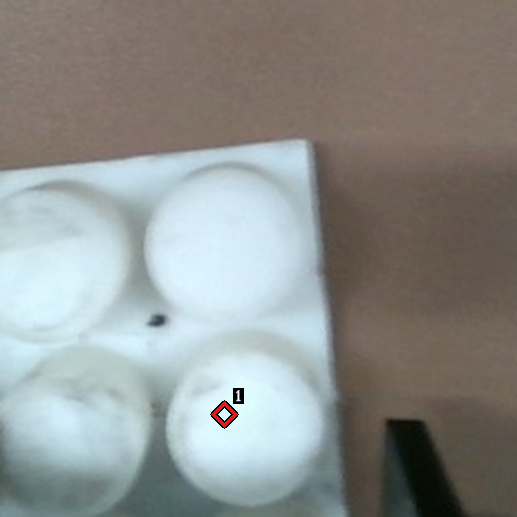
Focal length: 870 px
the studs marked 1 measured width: 2.8 centimetres
